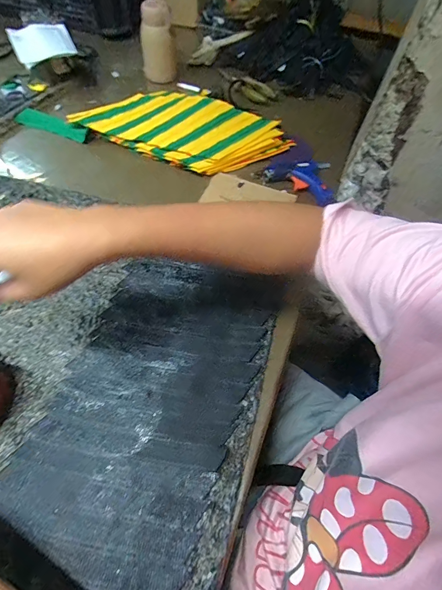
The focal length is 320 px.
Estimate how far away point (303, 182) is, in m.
0.570
